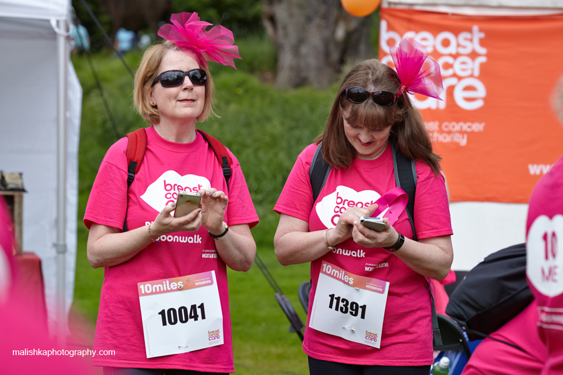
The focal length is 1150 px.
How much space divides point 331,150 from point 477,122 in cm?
552

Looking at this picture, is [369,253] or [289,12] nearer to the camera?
[369,253]

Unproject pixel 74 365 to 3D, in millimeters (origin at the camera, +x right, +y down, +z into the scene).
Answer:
(-272, 234, 1509)

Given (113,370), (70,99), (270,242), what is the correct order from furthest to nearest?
(270,242), (70,99), (113,370)

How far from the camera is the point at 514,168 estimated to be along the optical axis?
9891mm

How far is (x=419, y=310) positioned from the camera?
4.41 metres

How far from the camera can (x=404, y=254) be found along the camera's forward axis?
417 centimetres

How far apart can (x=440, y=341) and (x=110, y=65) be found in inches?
1025

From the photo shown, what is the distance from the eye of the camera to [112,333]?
4.26m

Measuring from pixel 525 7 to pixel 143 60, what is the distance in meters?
5.59

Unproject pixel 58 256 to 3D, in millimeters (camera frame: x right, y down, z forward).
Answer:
(-1721, 536, 8867)

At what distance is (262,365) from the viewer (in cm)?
981

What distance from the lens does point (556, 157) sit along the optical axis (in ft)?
31.8

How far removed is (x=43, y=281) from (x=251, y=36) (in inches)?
955

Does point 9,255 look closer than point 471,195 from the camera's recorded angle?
Yes

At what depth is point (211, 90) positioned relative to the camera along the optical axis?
16.0 ft

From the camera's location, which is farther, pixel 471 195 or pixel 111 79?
pixel 111 79

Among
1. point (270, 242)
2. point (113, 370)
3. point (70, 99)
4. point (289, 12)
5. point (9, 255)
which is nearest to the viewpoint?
point (9, 255)

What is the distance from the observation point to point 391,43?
9.55 m

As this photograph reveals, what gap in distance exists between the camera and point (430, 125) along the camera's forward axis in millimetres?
9812

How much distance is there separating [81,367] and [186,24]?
332 centimetres

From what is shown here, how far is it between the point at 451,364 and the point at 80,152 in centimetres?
1778

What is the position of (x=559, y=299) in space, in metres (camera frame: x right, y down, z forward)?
(0.70, 0.28, 2.90)
